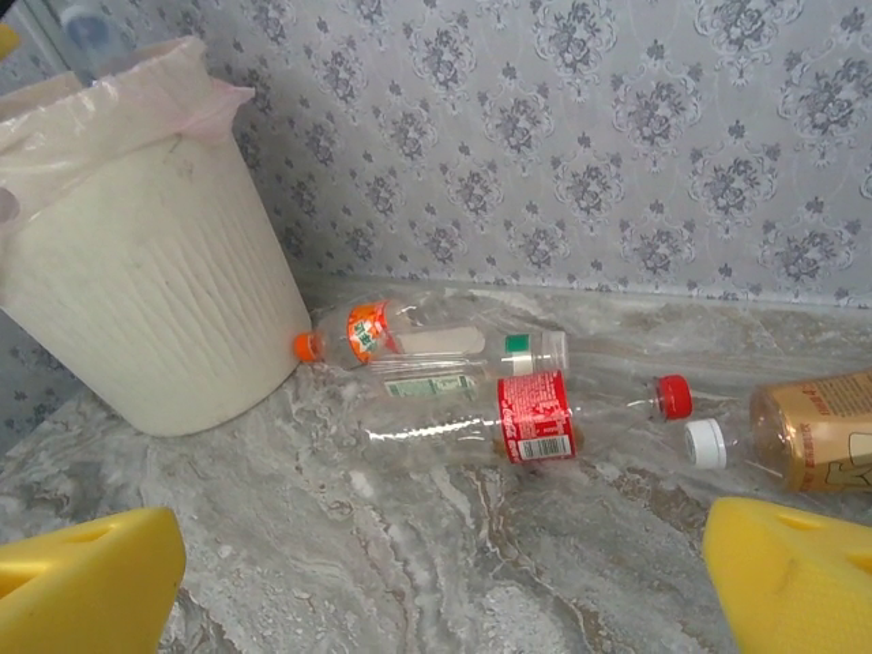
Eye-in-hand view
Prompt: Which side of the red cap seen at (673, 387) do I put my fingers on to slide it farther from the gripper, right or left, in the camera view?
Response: left

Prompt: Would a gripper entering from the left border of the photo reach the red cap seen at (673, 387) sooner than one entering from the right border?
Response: no

